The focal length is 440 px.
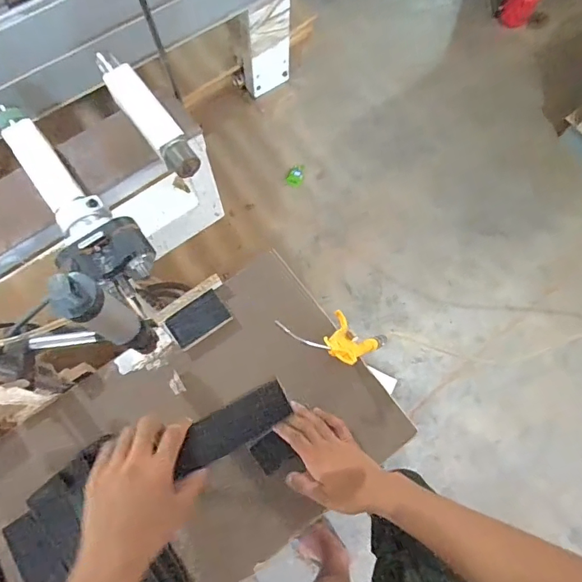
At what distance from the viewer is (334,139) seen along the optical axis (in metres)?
1.66

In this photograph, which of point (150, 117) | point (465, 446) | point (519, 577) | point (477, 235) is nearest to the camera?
point (519, 577)

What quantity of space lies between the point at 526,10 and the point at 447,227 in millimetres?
941

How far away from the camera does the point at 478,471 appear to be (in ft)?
4.88

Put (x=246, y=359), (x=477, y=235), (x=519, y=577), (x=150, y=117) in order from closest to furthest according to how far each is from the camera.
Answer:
(x=519, y=577)
(x=246, y=359)
(x=150, y=117)
(x=477, y=235)

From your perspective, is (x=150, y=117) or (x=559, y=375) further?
(x=559, y=375)

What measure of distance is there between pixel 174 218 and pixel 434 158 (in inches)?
41.97

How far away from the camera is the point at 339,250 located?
168.3 cm

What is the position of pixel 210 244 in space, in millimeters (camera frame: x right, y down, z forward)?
(-283, -165, 1565)

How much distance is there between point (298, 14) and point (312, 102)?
1.382 feet

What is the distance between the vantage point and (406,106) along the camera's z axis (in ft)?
5.22

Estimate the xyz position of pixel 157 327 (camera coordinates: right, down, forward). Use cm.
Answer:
(-21.5, 5.9, 71.4)

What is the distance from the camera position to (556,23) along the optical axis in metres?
1.69

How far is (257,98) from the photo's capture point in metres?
1.80

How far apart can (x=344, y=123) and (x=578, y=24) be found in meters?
0.93

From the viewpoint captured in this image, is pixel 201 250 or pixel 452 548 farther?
pixel 201 250

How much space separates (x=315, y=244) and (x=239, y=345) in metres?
1.06

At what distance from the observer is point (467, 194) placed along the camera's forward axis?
1.69m

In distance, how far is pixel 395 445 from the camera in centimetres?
67.2

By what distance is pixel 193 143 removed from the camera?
90.4cm

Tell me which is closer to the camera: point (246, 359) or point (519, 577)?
point (519, 577)

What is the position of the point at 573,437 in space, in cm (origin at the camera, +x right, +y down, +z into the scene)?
(99.1, 51.5, 155.9)

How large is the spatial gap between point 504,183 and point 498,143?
0.15 m
